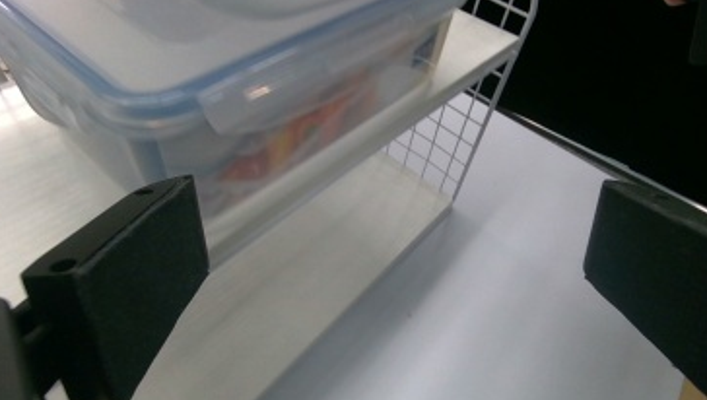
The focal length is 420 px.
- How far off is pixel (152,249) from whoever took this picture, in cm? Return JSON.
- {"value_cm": 7.6}
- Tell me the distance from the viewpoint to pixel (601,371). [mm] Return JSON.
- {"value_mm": 355}
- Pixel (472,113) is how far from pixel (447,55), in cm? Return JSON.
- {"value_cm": 32.0}
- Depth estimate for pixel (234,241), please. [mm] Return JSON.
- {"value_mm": 174}
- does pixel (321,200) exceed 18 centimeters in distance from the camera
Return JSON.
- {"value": true}
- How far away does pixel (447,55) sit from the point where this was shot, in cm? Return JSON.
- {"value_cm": 28.2}
